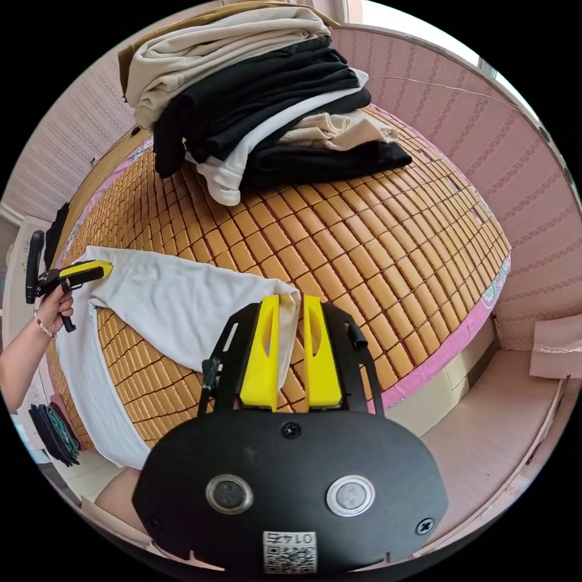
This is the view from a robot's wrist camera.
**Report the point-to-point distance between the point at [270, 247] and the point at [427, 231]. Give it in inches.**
9.6

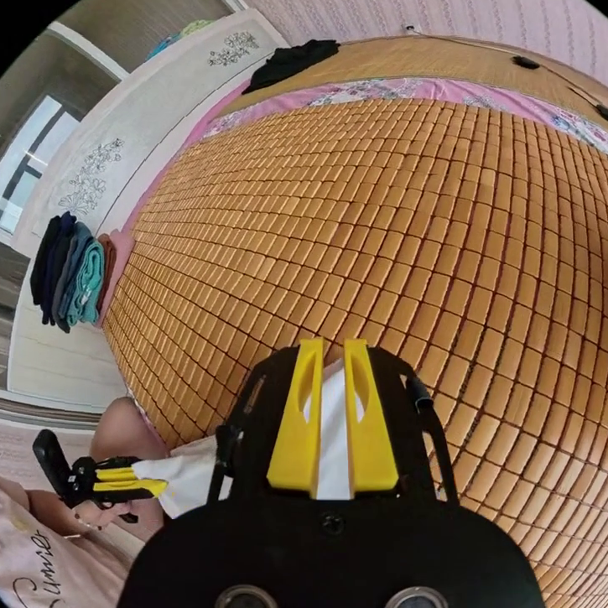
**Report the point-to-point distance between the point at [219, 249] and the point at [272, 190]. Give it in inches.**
5.8

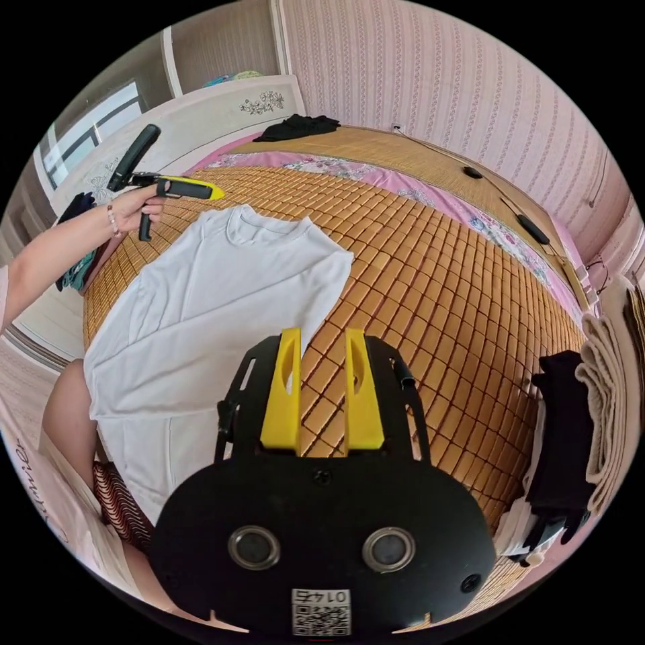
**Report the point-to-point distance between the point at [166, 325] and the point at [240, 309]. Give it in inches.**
6.0

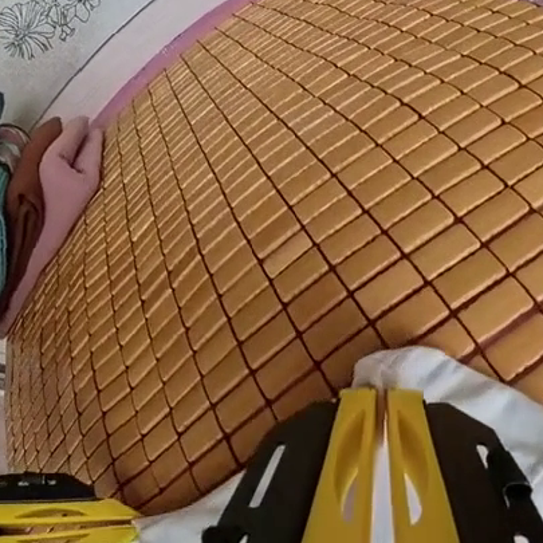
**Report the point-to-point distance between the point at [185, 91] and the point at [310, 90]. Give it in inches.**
12.1

